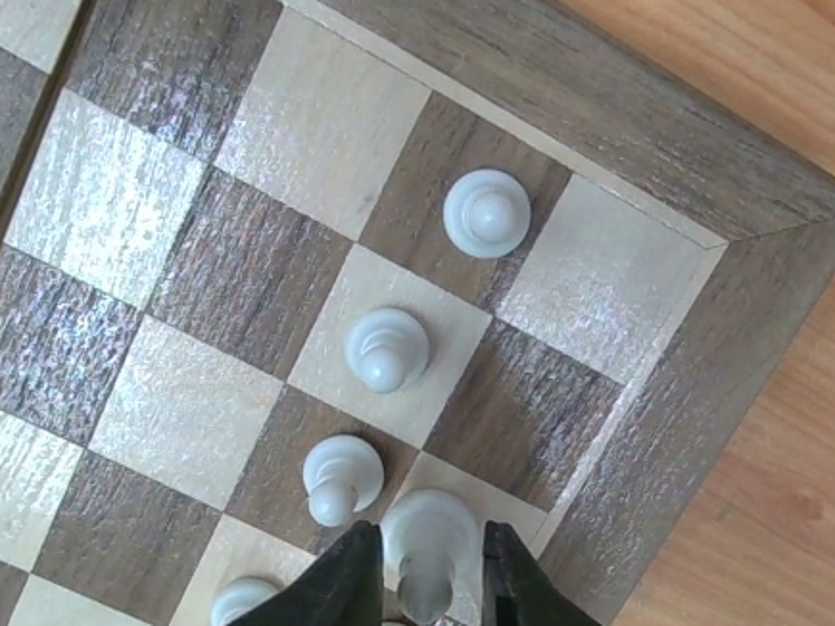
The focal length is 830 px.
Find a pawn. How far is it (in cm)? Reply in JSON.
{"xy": [340, 475], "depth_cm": 16.0}
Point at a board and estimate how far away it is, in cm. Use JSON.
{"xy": [705, 181], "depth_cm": 15.4}
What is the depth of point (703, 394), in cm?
16.5
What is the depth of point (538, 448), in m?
0.167
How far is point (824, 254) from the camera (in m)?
0.158
